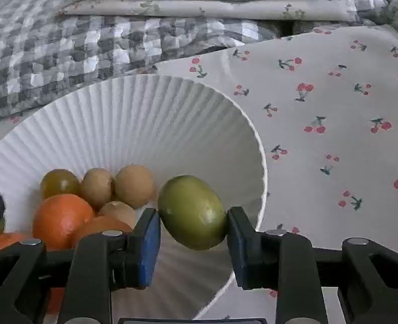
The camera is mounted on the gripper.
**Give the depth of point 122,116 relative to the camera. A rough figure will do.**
I'd say 27 centimetres.

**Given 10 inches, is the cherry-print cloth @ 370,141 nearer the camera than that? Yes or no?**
yes

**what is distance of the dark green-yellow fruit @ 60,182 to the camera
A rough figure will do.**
It's 23 centimetres away.

